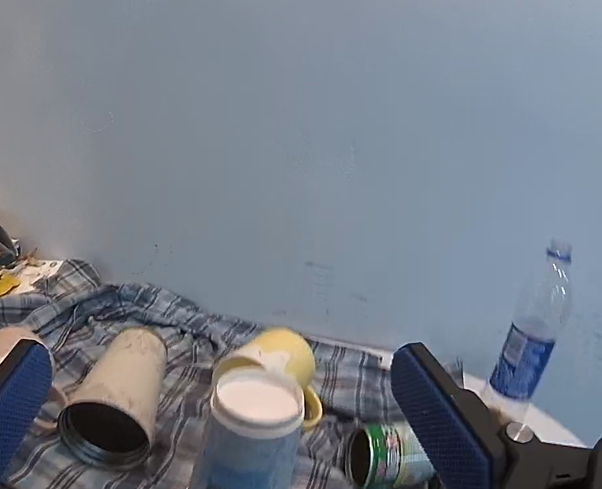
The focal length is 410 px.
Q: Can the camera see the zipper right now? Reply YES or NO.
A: NO
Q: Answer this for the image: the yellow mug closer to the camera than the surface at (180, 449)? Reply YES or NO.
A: NO
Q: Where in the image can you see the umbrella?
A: The camera can't see the umbrella from here.
